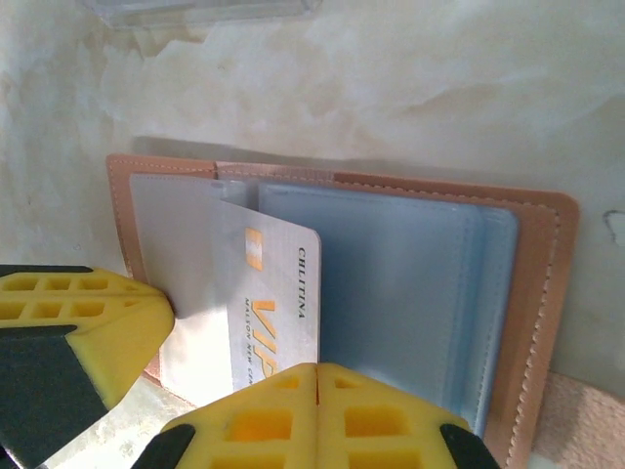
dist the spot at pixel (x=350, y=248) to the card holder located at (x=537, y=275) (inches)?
About 1.8in apart.

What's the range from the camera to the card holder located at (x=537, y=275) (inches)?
About 3.4in.

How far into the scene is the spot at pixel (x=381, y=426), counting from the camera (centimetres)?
7.2cm or so.

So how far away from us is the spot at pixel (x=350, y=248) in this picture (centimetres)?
The depth is 10.8cm.

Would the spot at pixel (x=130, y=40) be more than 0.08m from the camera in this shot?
yep

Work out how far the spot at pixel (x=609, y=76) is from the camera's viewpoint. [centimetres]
Approximately 7.5cm.

